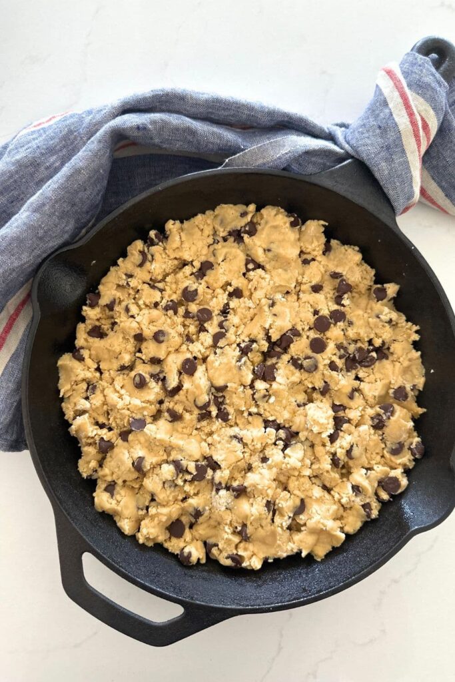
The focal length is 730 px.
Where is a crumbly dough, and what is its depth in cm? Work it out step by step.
Position in the image: (244, 390)
Endpoints: (118, 262), (372, 518)
Apparent size = √((372 - 118)² + (518 - 262)²) = 361 px
Physical size ≈ 27.0 cm
Distance = focal length × physical size / apparent size = 730 × 27.0 / 361 = 54.6 cm
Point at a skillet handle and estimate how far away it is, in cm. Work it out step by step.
Position in the image: (116, 611)
Endpoints: (59, 559), (188, 635)
Apparent size = √((188 - 59)² + (635 - 559)²) = 150 px
Physical size ≈ 10.3 cm
Distance = focal length × physical size / apparent size = 730 × 10.3 / 150 = 50.1 cm
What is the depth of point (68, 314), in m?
0.55
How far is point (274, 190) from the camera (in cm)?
54.4
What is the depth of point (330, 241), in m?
0.57
